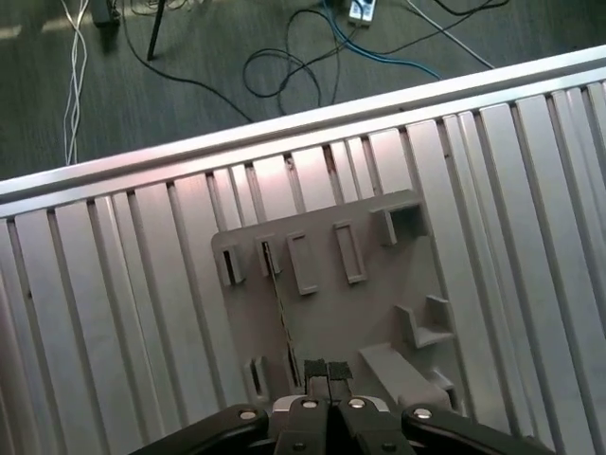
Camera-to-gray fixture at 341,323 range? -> 364 mm
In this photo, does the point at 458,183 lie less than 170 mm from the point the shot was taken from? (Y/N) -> N
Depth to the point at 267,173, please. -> 373 mm
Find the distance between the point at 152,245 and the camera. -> 368 mm
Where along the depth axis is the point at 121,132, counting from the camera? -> 1197 mm
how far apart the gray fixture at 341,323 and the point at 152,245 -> 199 mm
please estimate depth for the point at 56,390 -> 359 mm
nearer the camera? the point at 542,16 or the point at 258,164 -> The point at 258,164
